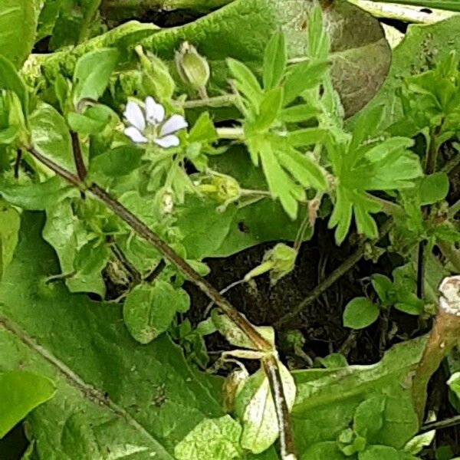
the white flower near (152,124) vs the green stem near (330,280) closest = The white flower
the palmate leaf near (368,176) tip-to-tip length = 19 millimetres
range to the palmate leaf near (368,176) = 218 millimetres
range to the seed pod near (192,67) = 221 millimetres
